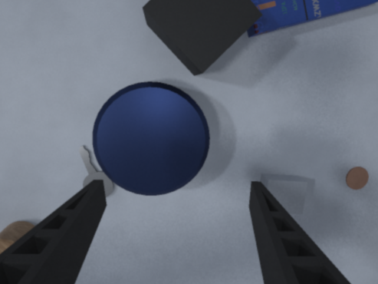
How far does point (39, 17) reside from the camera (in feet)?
0.74

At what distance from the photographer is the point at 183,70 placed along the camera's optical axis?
0.24m

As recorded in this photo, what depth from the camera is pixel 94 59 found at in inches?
9.19

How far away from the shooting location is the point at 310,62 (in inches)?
9.76

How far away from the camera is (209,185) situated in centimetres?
26.1

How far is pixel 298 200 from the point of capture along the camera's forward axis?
0.823 ft

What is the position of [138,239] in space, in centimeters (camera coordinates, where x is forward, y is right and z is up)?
(26.5, -4.4, -8.6)

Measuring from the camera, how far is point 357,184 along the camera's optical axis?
271 mm

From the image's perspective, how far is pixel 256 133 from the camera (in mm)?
256

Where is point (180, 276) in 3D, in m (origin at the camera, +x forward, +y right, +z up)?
(0.275, -0.007, -0.125)

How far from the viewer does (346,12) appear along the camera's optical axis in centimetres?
24.3
